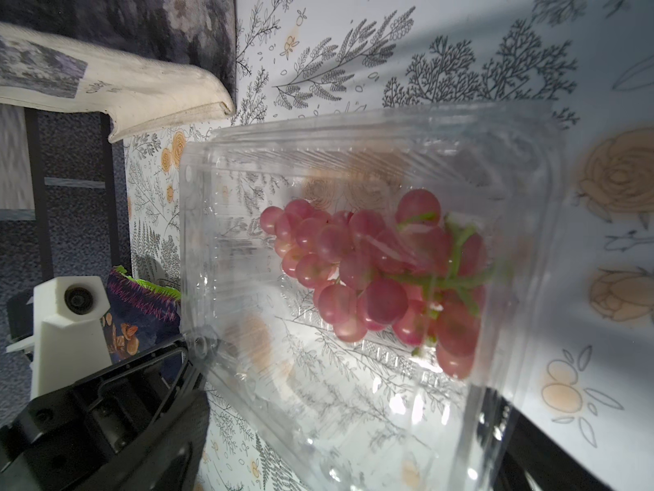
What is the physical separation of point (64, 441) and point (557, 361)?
24.5cm

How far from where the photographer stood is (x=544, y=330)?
0.359 ft

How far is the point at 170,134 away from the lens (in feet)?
1.093

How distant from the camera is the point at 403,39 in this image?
0.140 metres

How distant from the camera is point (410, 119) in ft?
0.468

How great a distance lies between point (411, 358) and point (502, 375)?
49 millimetres

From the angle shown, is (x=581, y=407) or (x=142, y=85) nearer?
(x=581, y=407)

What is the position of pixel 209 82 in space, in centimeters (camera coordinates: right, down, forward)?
(-9.5, -12.3, 22.9)

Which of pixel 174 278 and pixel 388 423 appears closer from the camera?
pixel 388 423

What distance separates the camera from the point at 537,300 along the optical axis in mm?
110

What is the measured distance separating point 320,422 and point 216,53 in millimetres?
288

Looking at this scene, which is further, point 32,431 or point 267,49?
point 267,49

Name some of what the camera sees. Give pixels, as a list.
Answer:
- clear plastic clamshell container (238, 204)

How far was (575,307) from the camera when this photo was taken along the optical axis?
10.2 cm

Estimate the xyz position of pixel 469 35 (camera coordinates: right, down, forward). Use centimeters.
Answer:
(6.4, -8.7, 12.0)

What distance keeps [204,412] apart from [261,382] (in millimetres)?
165

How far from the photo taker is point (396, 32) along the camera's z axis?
0.467 feet

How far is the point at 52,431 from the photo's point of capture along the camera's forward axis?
0.494ft
